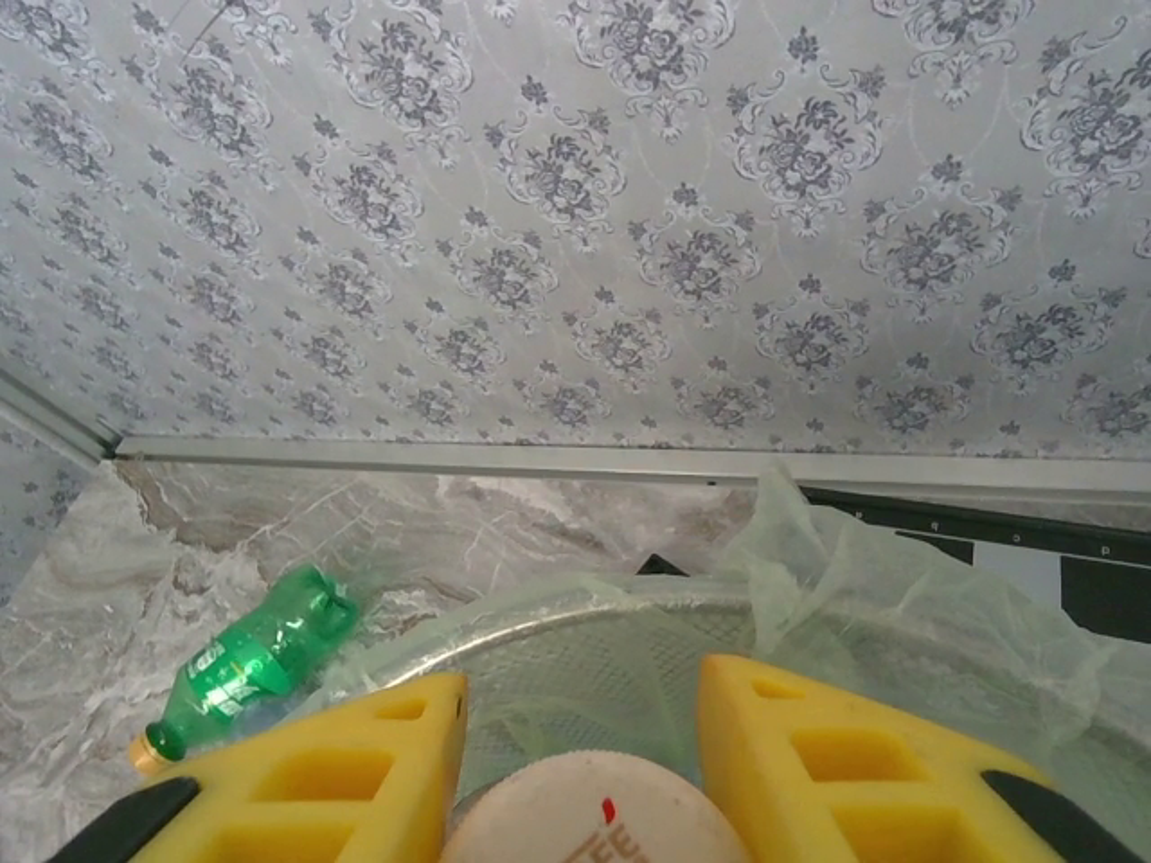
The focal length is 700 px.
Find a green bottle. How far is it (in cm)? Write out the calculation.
Position in the image: (261, 657)
Endpoints: (209, 644), (260, 700)
Apparent size = √((260 - 209)² + (700 - 644)²) = 76 px
Physical size ≈ 5.0 cm
Depth = focal length · physical size / apparent size = 700 · 5.0 / 76 = 46.1 cm
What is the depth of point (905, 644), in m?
0.130
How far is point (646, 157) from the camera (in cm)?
33.2
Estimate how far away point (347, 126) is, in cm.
35.3
